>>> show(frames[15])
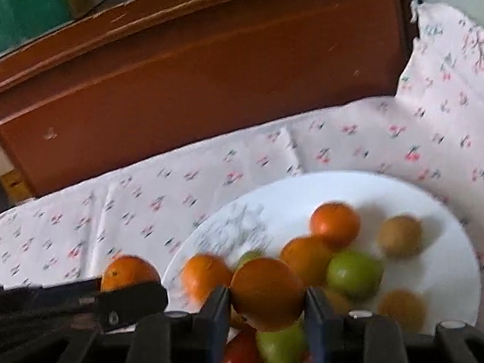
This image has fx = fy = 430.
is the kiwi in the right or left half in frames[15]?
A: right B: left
A: right
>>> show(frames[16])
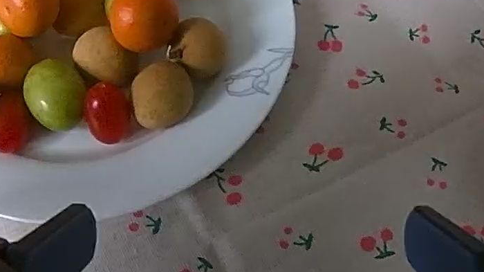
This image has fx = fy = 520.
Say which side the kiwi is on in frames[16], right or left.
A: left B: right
A: left
